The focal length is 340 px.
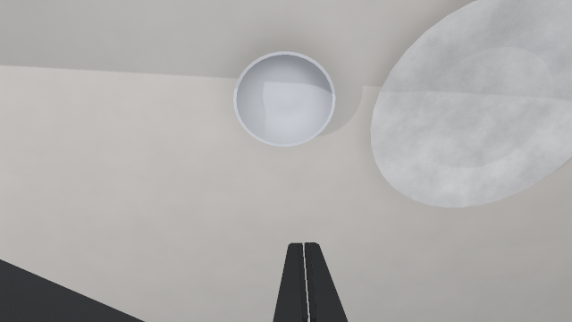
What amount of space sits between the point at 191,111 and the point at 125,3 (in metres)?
0.12

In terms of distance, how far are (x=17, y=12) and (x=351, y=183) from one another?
0.39m

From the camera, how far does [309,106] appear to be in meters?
0.36

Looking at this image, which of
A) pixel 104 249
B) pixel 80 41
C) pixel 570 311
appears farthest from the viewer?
pixel 570 311

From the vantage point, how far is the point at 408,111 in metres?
0.36

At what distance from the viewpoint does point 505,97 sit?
36.3cm

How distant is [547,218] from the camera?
0.47 m

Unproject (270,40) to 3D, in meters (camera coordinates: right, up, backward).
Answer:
(-0.015, 0.117, -0.328)

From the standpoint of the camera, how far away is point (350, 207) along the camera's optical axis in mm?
449

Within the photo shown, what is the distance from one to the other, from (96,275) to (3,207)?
158mm

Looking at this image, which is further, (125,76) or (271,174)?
(271,174)

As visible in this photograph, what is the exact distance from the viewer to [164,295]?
0.54 meters

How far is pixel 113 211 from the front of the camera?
1.453 feet

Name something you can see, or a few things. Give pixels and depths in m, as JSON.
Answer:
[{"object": "plate", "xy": [478, 104], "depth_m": 0.367}, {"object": "bowl", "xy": [284, 98], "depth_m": 0.358}]

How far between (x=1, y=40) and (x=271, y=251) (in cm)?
39.1

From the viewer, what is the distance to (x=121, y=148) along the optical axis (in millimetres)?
390

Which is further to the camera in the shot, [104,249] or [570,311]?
[570,311]

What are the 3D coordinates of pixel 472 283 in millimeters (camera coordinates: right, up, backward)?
(301, -197, -545)
